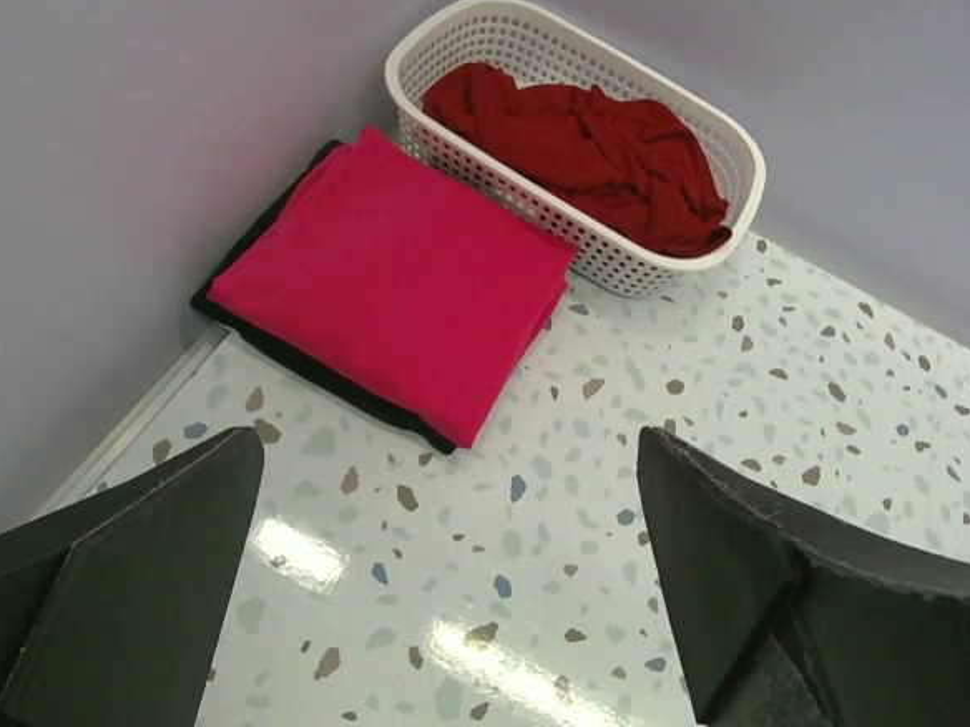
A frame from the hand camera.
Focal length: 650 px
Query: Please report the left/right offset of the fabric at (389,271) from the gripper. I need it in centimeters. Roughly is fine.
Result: It comes to 6 cm left.
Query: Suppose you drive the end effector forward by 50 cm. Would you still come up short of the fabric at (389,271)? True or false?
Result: false
